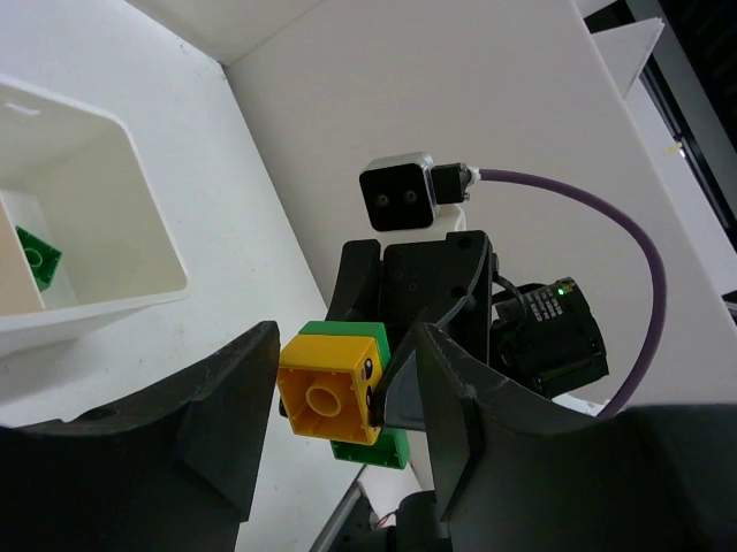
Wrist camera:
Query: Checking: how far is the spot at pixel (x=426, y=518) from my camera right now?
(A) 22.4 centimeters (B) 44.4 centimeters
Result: (B) 44.4 centimeters
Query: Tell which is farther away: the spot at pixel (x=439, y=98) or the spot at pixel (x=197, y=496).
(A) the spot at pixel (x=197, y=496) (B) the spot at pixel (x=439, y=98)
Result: (B) the spot at pixel (x=439, y=98)
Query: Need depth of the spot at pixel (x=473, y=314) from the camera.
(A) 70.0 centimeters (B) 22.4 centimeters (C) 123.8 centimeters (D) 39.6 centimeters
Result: (B) 22.4 centimeters
